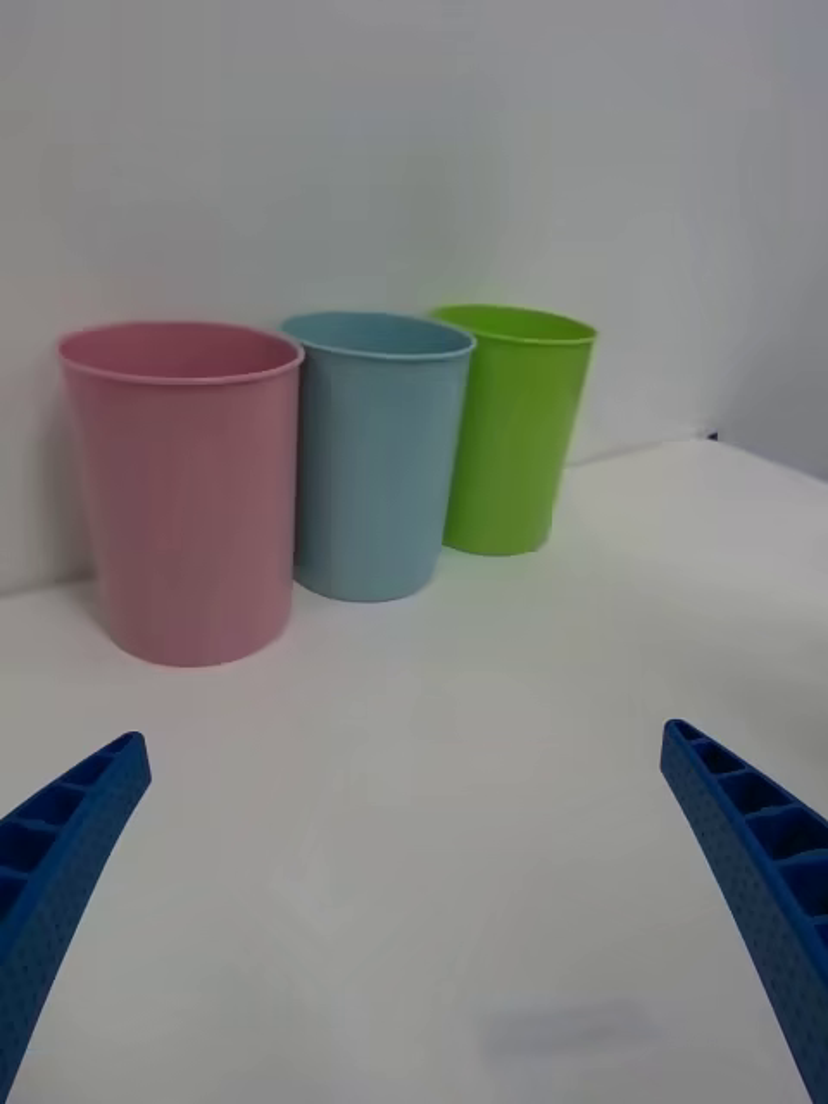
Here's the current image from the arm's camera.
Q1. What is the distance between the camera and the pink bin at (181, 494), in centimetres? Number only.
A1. 44.1

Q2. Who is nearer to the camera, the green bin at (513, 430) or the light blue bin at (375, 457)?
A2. light blue bin

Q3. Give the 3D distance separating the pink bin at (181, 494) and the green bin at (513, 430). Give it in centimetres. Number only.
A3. 31.9

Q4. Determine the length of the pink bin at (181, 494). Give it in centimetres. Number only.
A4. 26.7

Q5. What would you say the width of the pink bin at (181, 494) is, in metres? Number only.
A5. 0.144

